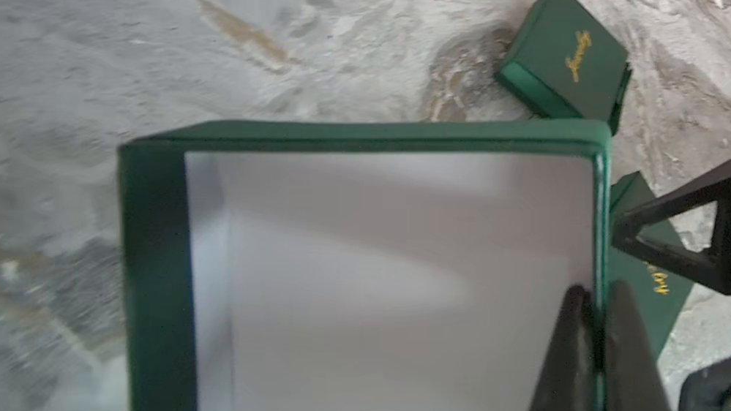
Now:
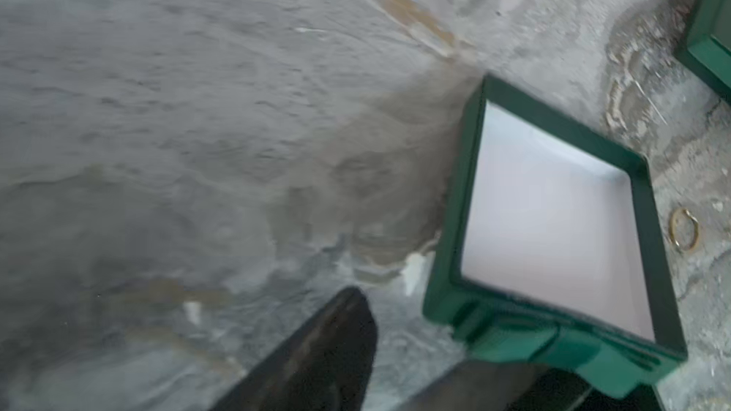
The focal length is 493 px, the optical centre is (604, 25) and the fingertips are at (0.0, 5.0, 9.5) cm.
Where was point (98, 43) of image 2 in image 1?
out of view
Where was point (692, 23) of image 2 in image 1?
[509, 51]
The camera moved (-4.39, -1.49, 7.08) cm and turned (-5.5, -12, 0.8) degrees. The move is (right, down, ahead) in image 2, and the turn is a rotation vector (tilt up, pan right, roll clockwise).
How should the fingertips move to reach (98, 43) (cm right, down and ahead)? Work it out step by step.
Match in image 1: out of view, so can't triangulate
Depth by eye ≈ 15.1 cm
Right of the camera = (x - centre x) * depth / focal length = (98 - 604) * 15.1 / 493 = -15.5 cm
Down from the camera = (y - centre y) * depth / focal length = (43 - 25) * 15.1 / 493 = 0.6 cm
From the fingertips = (right, down, depth) - fingertips = (-15.5, 0.6, 15.1) - (0.0, 5.0, 9.5) = (-15.5, -4.4, 5.6) cm
Is that point where the fingertips would close? no
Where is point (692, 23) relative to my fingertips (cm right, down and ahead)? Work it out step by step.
Match in image 1: (509, 51)
Lens distortion: small
Without the rotation = (509, 51) rotated by (5.5, 12, -0.8) degrees = (614, 4)
Shift in x = 614 - 692 = -78 px
Pixels from centre = 614 - 604 = 10 px
Depth = (focal length * move right - pixels from centre * move ahead) / shift = (493 * (-4.39) - 10 * 7.08) / (-78) = (-2164.27 - 70.8) / (-78) = -2235.07 / (-78) = 28.7 cm
Right of the camera = (x - centre x) * depth / focal length = (692 - 604) * 28.7 / 493 = 5.1 cm
Down from the camera = (y - centre y) * depth / focal length = (23 - 25) * 28.7 / 493 = -0.1 cm
From the fingertips = (right, down, depth) - fingertips = (5.1, -0.1, 28.7) - (0.0, 5.0, 9.5) = (5.1, -5.1, 19.2) cm
Is that point where the fingertips would close? no
